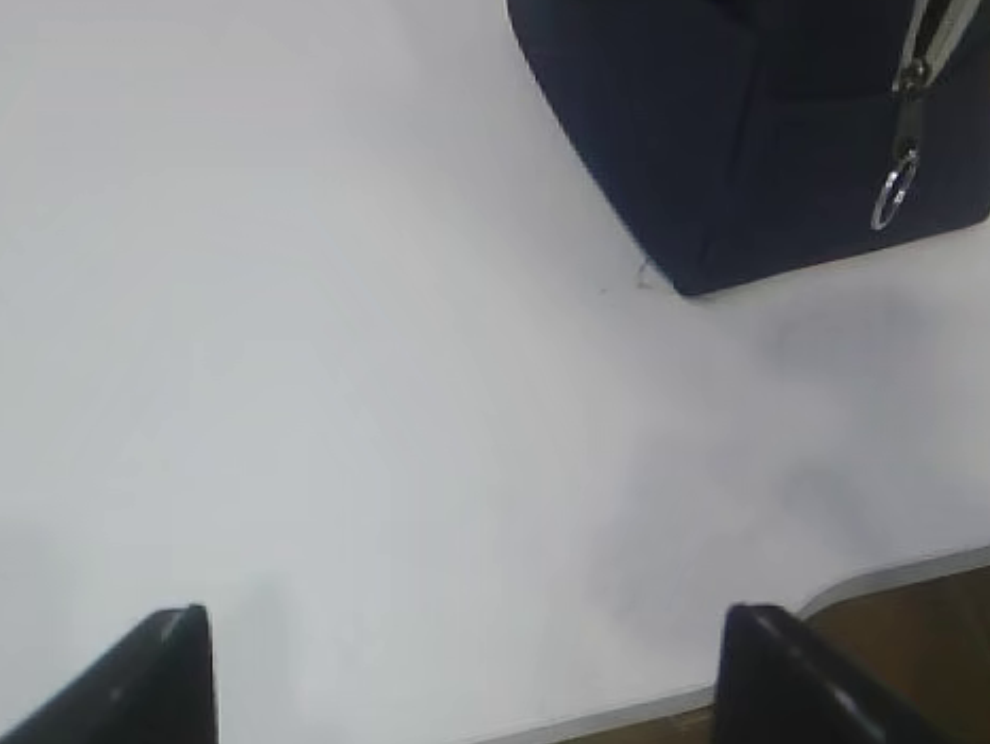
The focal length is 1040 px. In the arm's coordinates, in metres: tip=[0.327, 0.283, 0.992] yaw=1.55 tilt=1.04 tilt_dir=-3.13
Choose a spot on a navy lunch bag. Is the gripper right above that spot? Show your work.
Navy lunch bag: at (763, 105)
Where the gripper would land: below the image
Error right in the image ≈ 0.095 m
Error up in the image ≈ 0.246 m
Image right, in the arm's axes = (cos(yaw), sin(yaw)) = (cos(1.55), sin(1.55)) = (0.021, 1.000)
Image up, in the arm's axes = (-sin(yaw), cos(yaw)) = (-1.000, 0.021)
Move = error right · image right + error up · image up = 0.095 · (0.021, 1.000) + 0.246 · (-1.000, 0.021) = (-0.244, 0.100) m
New position = tip + move = (0.327, 0.283) + (-0.244, 0.100) = (0.083, 0.383) m
Length of the move = √((-0.244)² + 0.100²) = 0.264 m
Lined up (within 0.02 m)? 0.264 ≥ 0.02, so no
